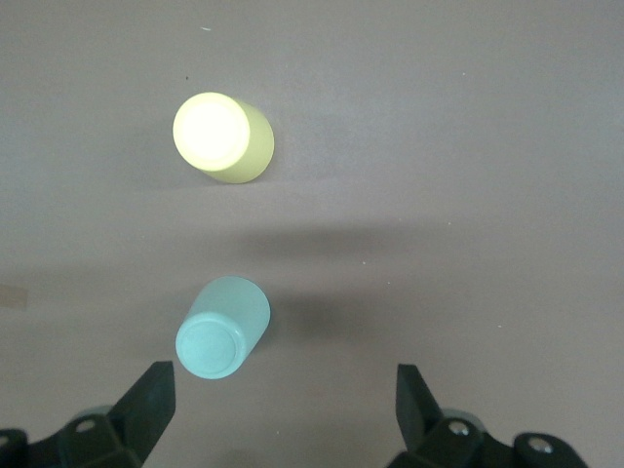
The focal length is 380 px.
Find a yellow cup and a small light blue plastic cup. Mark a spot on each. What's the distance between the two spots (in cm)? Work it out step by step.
Yellow cup: pixel (221, 136), depth ≈ 27.1 cm
Small light blue plastic cup: pixel (226, 321), depth ≈ 29.3 cm
Difference across the image ≈ 13.8 cm
Depth difference = 29.3 - 27.1 = 2.2 cm
Total distance = √(difference across the image² + depth difference²) = √(13.8² + 2.2²) = 14.0 cm
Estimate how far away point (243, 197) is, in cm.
36.1
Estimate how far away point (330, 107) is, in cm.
34.9
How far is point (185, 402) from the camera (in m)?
0.391
